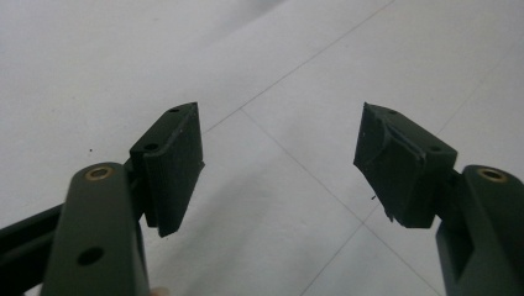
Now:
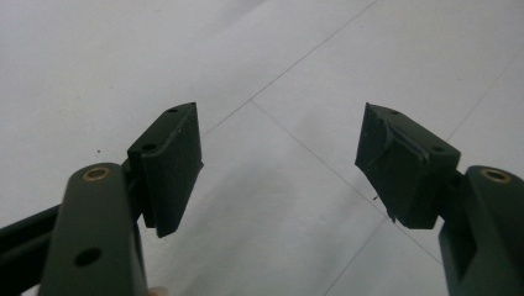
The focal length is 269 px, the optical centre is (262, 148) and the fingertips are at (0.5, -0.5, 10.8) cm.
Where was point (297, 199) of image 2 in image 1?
[280, 203]
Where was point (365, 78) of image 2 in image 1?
[348, 93]
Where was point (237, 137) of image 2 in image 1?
[226, 143]
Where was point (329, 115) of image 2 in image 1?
[313, 126]
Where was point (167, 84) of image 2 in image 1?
[161, 89]
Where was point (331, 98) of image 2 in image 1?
[316, 110]
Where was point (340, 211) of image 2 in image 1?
[319, 216]
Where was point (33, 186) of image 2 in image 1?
[23, 182]
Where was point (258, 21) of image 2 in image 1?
[252, 35]
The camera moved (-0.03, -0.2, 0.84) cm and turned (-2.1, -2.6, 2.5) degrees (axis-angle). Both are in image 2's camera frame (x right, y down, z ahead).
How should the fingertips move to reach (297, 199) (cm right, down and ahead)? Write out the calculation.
Match in image 1: (280, 203)
Lens distortion: small
Corrected for the turn = (280, 203) rotated by (2.1, 2.6, -2.5) degrees = (294, 192)
Shift in y = 192 - 199 = -7 px, too small to triangulate
Depth: about 12.9 cm
Right of the camera = (x - centre x) * depth / focal length = (297 - 262) * 12.9 / 269 = 1.7 cm
Down from the camera = (y - centre y) * depth / focal length = (199 - 148) * 12.9 / 269 = 2.4 cm
Offset = (right, down, depth) - fingertips = (1.7, 2.4, 12.9) - (0.5, -0.5, 10.8) = (1.2, 2.9, 2.1) cm
If I closed now, would that point be between the fingertips? no
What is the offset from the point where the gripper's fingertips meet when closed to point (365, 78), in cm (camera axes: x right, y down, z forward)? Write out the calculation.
Match in image 1: (348, 93)
Lens distortion: small
Corrected for the turn = (348, 93) rotated by (2.1, 2.6, -2.5) degrees = (360, 78)
Shift in x = 360 - 365 = -5 px, too small to triangulate
Depth: about 15.9 cm
Right of the camera = (x - centre x) * depth / focal length = (365 - 262) * 15.9 / 269 = 6.1 cm
Down from the camera = (y - centre y) * depth / focal length = (78 - 148) * 15.9 / 269 = -4.1 cm
Offset = (right, down, depth) - fingertips = (6.1, -4.1, 15.9) - (0.5, -0.5, 10.8) = (5.6, -3.6, 5.1) cm
If I closed now, would that point be between the fingertips? no
